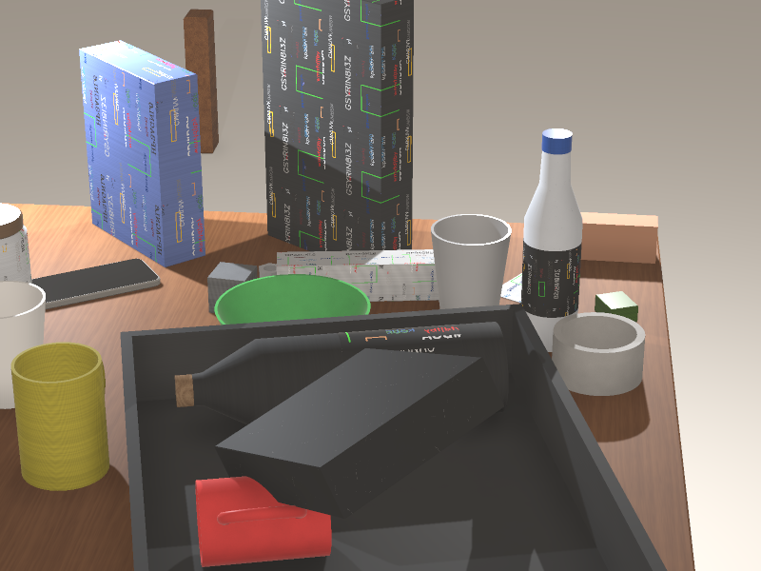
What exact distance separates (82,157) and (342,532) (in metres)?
3.045

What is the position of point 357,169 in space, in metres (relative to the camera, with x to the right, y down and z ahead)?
(-0.026, -0.130, 1.959)

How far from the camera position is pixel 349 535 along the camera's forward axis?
4.924 ft

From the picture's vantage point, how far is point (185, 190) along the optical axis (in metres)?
1.999

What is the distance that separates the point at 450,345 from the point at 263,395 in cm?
18.2

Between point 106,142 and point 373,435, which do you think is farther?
point 106,142

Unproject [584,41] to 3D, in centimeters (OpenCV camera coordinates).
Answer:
(62.3, -74.4, 532.2)

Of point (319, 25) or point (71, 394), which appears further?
point (319, 25)

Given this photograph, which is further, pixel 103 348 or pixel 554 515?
pixel 103 348

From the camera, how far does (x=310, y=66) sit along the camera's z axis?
1958 mm

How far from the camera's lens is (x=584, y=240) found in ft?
6.649

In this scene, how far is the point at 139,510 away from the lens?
55.23 inches

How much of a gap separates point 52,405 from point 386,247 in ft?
1.815

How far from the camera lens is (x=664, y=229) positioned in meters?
3.987

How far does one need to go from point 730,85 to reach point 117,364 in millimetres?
3446

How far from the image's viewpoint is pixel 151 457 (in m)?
1.621

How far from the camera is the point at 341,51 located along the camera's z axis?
75.46 inches

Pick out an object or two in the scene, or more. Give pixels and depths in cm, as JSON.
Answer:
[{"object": "block", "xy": [619, 237], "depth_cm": 201.9}]
